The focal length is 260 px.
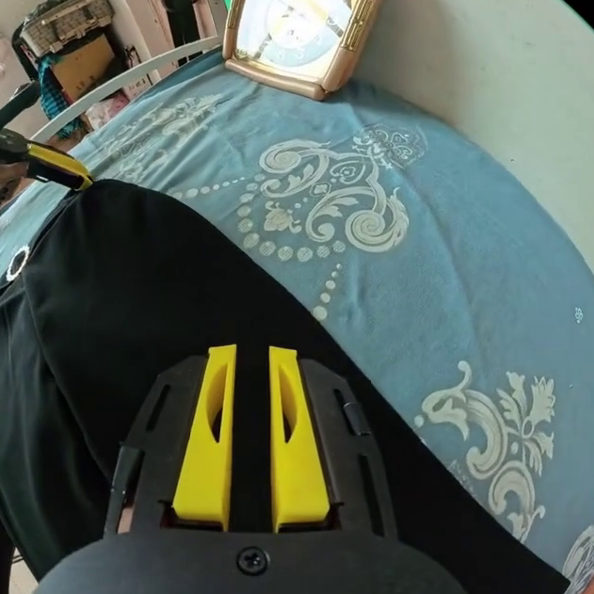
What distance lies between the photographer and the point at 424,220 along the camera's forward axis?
301 mm

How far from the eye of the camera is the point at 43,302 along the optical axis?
0.231 m

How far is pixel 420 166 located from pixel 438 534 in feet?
1.424

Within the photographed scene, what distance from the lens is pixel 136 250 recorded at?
0.269m

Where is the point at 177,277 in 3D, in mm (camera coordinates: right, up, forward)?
(-123, 24, 259)

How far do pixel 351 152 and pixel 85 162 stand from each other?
19.56 inches

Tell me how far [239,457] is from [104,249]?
283mm

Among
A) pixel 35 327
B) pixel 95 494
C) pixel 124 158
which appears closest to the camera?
pixel 95 494

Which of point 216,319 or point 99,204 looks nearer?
point 216,319

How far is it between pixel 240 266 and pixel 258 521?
24.2cm

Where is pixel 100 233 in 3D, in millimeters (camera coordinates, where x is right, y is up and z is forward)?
(-243, 94, 278)

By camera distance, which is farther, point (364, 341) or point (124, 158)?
point (124, 158)

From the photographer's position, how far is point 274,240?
11.43 inches

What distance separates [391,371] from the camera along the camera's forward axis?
0.229 meters

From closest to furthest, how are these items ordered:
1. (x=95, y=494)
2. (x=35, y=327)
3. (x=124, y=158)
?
1. (x=95, y=494)
2. (x=35, y=327)
3. (x=124, y=158)

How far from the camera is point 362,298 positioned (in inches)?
10.20

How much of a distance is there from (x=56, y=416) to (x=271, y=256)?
28.3 centimetres

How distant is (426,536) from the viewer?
160 millimetres

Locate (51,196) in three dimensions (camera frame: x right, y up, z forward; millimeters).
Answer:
(-462, 235, 366)

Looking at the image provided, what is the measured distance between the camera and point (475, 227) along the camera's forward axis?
0.300 metres

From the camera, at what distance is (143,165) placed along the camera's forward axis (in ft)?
1.209

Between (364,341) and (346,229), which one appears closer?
(364,341)

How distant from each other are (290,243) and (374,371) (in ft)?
0.513
